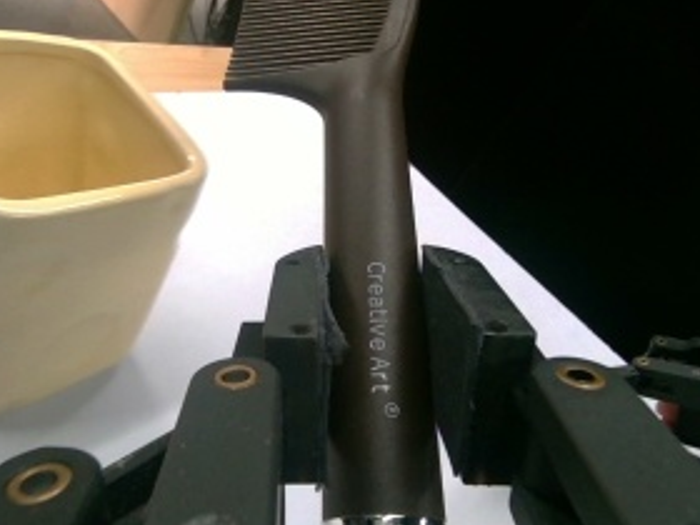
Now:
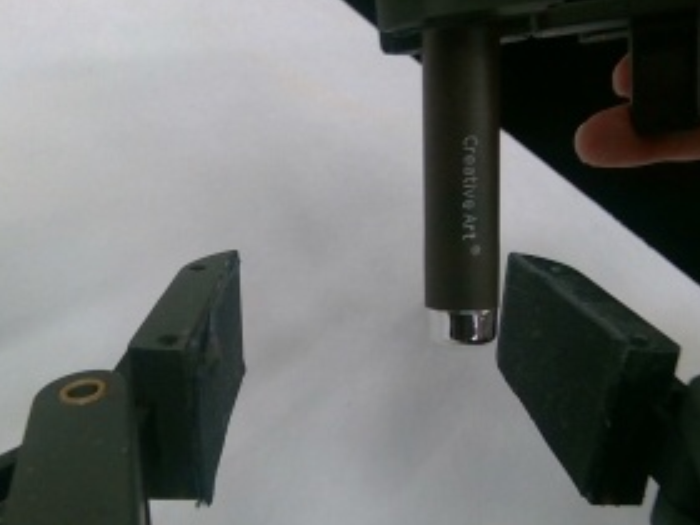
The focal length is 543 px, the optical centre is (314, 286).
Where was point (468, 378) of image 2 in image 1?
hidden
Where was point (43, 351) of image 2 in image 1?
hidden
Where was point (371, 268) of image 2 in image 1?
hidden
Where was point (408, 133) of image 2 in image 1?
hidden
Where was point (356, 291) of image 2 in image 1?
hidden
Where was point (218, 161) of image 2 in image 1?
hidden
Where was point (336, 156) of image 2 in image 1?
hidden
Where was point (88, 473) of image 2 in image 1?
on the gripper
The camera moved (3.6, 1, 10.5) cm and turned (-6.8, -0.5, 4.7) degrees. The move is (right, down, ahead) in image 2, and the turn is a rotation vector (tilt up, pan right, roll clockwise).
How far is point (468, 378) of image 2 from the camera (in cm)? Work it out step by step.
Match in image 1: hidden, so can't triangulate
Depth by eye ≈ 21.7 cm
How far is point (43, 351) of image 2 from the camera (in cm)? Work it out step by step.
Match in image 1: hidden, so can't triangulate
Depth by eye ≈ 15.5 cm
